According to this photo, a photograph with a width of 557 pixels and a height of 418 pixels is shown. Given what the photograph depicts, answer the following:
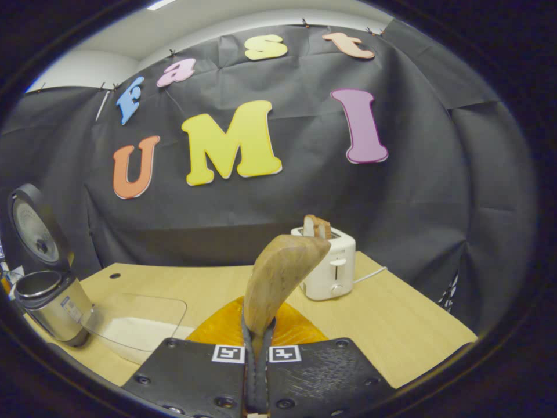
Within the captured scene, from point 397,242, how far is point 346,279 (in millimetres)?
342

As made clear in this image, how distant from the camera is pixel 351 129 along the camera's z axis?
1.769ft

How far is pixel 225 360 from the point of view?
0.052 metres

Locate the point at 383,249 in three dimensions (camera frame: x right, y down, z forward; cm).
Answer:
(39.1, 15.3, 61.0)

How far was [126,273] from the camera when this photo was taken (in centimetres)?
56.7

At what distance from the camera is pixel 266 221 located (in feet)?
2.063

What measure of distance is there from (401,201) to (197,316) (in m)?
0.732

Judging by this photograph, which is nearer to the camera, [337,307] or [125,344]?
[125,344]

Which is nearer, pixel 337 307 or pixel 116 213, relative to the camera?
pixel 337 307

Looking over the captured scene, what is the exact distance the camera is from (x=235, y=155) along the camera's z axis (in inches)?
24.15

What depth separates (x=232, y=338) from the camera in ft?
0.245

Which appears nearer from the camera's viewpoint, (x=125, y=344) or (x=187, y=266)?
(x=125, y=344)

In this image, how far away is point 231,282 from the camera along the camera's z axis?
1.771 ft

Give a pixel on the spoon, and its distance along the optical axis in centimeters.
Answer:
(281,279), 8.8 centimeters

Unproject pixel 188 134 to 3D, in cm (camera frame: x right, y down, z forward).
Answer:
(-33.7, -34.2, 63.6)

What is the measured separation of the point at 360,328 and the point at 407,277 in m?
0.477

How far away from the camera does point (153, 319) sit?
306 millimetres

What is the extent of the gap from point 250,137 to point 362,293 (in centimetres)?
62.5
